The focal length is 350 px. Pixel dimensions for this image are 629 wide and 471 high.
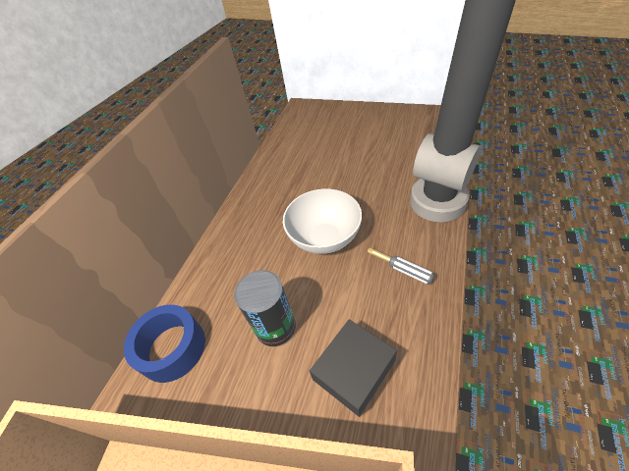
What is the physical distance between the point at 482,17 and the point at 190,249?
0.816 m

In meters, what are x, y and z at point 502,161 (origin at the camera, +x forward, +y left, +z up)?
(1.678, -0.913, 0.360)

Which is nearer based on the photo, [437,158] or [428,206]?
[437,158]

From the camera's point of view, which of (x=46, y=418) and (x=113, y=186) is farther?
(x=113, y=186)

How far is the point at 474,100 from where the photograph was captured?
0.510 m

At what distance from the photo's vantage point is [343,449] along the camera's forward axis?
295 millimetres

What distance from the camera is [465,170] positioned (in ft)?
1.832

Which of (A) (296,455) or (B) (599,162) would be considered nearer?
(A) (296,455)

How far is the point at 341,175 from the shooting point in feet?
2.550

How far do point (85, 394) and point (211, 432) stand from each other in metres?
0.548

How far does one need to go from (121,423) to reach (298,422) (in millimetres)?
224

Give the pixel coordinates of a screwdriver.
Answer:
(406, 267)

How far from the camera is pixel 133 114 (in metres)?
2.441

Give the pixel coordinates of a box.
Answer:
(354, 366)

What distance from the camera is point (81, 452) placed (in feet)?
1.416

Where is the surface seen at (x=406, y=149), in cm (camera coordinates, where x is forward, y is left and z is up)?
(80.7, -21.4, 20.1)

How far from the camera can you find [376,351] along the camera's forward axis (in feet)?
1.554

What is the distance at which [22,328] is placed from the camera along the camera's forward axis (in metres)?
0.561

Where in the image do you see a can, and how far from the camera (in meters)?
[265, 307], 0.449 meters

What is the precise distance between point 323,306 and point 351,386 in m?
0.150
